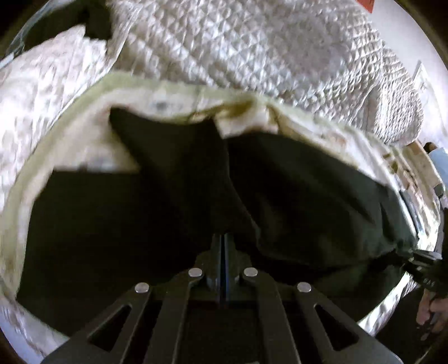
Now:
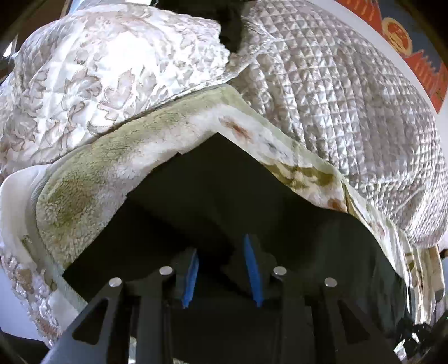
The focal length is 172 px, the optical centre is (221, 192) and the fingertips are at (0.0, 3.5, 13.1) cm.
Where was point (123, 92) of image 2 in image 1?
[11, 148]
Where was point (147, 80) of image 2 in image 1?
[22, 125]
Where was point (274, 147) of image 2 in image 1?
[165, 104]
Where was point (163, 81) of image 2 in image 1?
[37, 114]
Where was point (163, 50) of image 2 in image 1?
[26, 92]
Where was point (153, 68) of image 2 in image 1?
[23, 112]
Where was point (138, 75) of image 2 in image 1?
[13, 127]
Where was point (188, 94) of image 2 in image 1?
[71, 104]
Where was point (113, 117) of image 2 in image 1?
[13, 170]
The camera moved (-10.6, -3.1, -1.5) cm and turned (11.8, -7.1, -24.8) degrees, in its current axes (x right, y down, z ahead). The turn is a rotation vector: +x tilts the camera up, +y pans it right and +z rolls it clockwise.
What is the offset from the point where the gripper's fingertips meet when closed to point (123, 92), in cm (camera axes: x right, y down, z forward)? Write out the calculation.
Match in image 1: (11, 148)
Lens distortion: too large to triangulate
Estimated depth ≈ 14.6 cm
Right of the camera ≈ -10.9 cm
Down from the camera ≈ -11.1 cm
From the fingertips = (right, down, depth) - fingertips = (-10.9, -11.1, 14.6) - (0.0, 3.5, 13.1) = (-10.9, -14.6, 1.5) cm
Would closing now pinch that exact spot? no
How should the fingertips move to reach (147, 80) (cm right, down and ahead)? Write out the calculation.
Match in image 1: (22, 125)
Lens distortion: too large to triangulate
Estimated depth ≈ 16.6 cm
Right of the camera ≈ -9.2 cm
Down from the camera ≈ -13.8 cm
From the fingertips = (right, down, depth) - fingertips = (-9.2, -13.8, 16.6) - (0.0, 3.5, 13.1) = (-9.2, -17.3, 3.5) cm
Would closing now pinch that exact spot? no
